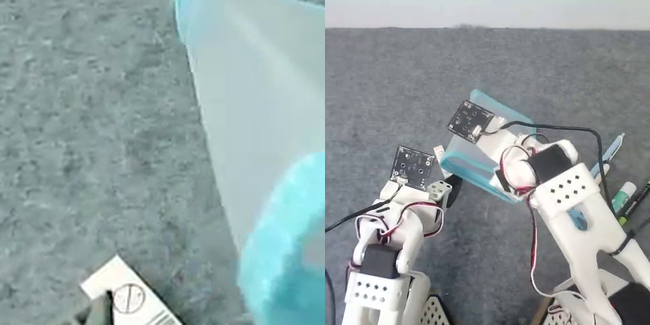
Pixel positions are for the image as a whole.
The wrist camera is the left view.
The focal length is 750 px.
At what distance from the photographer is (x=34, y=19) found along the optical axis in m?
0.35

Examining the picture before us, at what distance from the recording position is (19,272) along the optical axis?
0.27 metres

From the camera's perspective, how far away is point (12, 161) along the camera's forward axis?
0.30 metres

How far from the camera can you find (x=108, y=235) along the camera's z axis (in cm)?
27.5

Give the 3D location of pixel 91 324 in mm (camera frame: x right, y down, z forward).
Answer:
(-11, 25, 117)

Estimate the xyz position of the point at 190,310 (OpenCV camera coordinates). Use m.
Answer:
(0.009, 0.050, 0.251)

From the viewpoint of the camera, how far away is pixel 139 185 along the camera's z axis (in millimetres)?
286

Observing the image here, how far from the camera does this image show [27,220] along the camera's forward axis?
28.5 cm

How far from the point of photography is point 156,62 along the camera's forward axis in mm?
325

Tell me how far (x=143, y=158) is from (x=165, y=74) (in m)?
0.04

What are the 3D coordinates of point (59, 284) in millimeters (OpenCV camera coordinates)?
(-36, 43, 265)

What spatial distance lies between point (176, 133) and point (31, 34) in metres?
0.09

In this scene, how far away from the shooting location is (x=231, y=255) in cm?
26.1

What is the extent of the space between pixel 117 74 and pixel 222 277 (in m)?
0.11

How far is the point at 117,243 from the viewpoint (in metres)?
0.27
